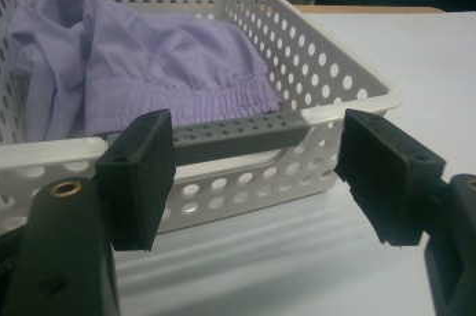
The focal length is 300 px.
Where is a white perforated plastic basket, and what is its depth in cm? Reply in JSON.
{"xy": [323, 84], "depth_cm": 20.4}
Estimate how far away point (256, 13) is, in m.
0.283
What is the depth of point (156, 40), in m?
0.230
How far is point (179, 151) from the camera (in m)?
0.108
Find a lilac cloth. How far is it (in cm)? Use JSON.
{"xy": [112, 58], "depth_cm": 19.0}
